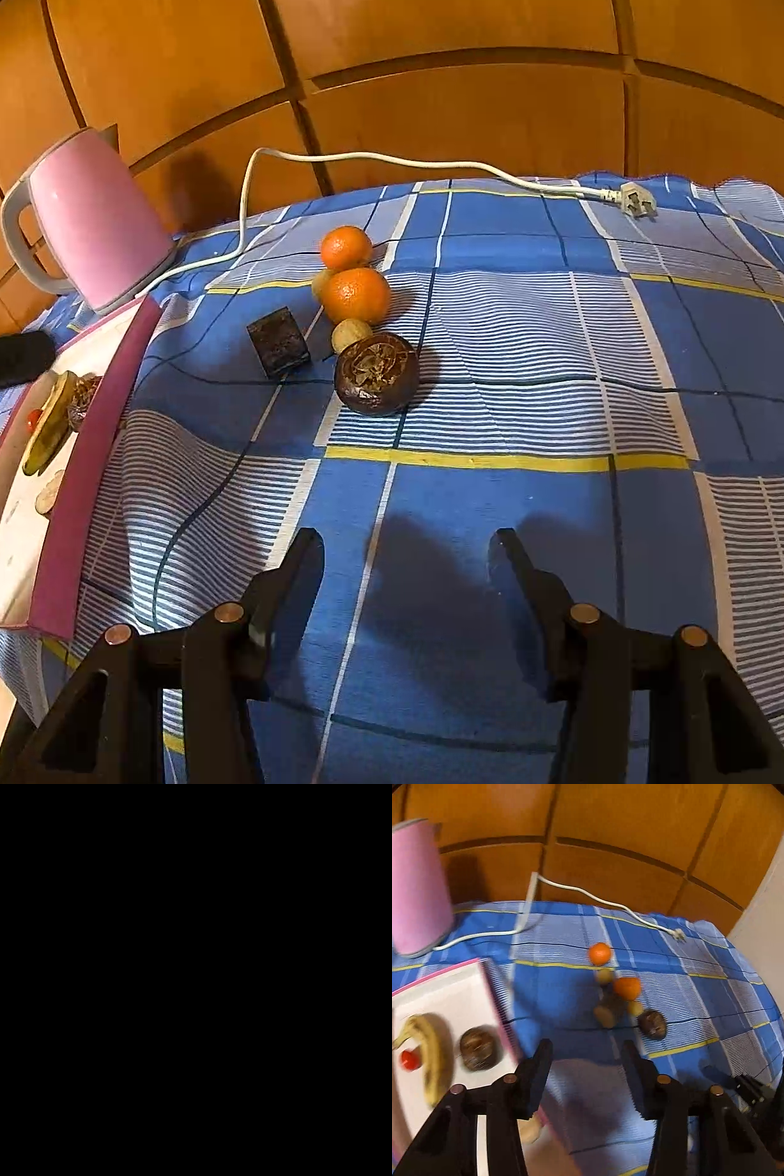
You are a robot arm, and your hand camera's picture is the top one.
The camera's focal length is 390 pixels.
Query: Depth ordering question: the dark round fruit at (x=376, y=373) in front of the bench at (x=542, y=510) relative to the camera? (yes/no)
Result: No
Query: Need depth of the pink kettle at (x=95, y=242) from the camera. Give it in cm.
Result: It's about 34.1cm away.
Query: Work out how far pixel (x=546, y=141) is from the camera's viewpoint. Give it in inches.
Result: Pixel (x=546, y=141) sits about 14.3in away.
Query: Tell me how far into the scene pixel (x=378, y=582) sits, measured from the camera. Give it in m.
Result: Approximately 0.129m.
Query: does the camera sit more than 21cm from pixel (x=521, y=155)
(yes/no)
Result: Yes
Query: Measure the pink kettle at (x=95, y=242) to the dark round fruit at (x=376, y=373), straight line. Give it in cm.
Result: My estimate is 41.7cm.
